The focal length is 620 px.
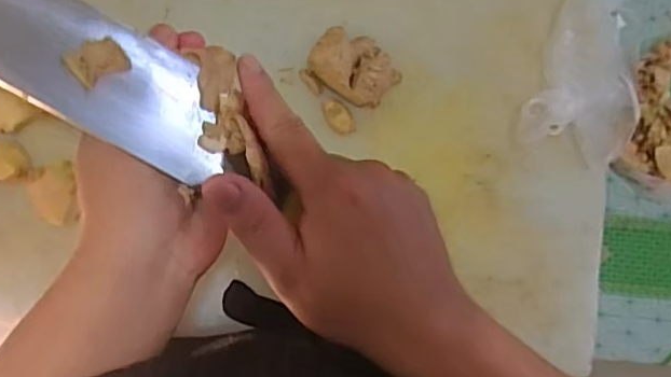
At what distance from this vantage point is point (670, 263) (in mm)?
555

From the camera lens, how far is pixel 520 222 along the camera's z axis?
1.703 feet

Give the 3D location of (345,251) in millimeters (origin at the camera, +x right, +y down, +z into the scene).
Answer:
(4, 28, 276)

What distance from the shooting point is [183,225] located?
0.955 feet

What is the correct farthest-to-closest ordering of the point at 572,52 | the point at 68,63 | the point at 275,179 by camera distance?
the point at 572,52 > the point at 275,179 > the point at 68,63

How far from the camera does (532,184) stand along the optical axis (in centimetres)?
51.7

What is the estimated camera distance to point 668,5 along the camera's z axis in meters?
0.553

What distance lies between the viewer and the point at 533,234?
519mm

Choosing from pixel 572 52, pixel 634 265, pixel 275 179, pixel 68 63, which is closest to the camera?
pixel 68 63

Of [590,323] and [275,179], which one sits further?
[590,323]

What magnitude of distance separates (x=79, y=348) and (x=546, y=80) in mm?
403

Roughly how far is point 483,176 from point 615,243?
130 mm

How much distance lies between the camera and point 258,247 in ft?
0.916

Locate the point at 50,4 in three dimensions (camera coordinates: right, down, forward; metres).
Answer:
(-0.114, -0.074, 0.238)

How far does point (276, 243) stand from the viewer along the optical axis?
0.277 m

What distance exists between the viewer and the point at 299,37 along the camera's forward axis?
496 mm

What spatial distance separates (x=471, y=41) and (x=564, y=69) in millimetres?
73

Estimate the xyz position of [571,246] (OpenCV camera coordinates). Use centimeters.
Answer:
(18.8, 4.6, 52.2)

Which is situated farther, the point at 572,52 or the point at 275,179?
the point at 572,52

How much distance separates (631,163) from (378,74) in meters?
0.220

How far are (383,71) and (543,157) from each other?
0.486ft

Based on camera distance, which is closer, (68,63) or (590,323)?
(68,63)

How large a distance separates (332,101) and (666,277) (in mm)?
319
